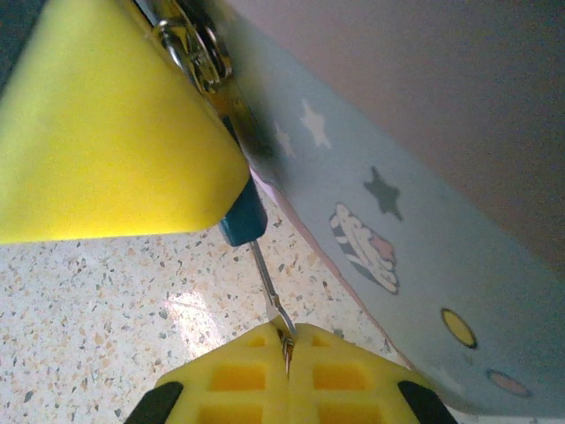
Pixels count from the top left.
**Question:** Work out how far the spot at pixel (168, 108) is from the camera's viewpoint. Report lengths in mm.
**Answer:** ~46 mm

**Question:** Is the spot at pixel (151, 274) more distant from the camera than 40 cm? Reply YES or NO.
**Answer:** NO

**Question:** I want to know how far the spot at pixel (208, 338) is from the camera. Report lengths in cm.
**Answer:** ~12.9 cm

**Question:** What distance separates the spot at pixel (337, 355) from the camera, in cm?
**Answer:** ~7.4 cm

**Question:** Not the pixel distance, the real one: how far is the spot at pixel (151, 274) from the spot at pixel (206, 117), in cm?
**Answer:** ~11.3 cm

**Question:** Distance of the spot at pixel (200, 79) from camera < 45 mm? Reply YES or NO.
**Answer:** NO

